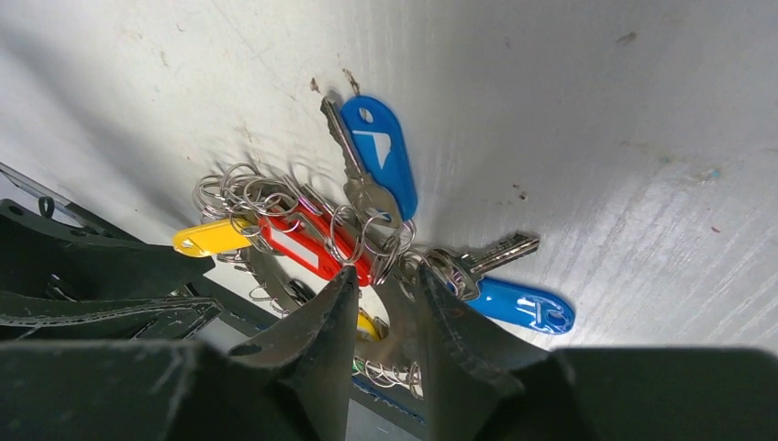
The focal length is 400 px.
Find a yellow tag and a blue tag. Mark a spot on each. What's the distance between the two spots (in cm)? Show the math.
Yellow tag: at (201, 241), depth ≈ 21.1 cm
Blue tag: at (371, 121), depth ≈ 12.4 cm
Offset in the image plane ≈ 10.3 cm
Depth offset = 21.1 - 12.4 = 8.7 cm
Straight-line distance = √(offset in the image plane² + depth offset²) = √(10.3² + 8.7²) = 13.5 cm
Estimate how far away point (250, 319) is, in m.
0.392
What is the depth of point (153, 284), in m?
0.274
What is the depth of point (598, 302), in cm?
12.7
